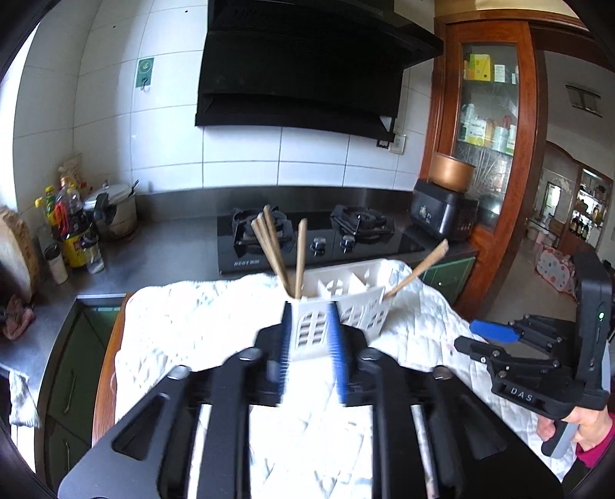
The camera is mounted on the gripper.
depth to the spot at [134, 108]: 24.7 in
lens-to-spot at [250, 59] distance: 25.4 in
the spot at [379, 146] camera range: 43.5 in
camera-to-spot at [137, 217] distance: 31.9 in
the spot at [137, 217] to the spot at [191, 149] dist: 14.6 in
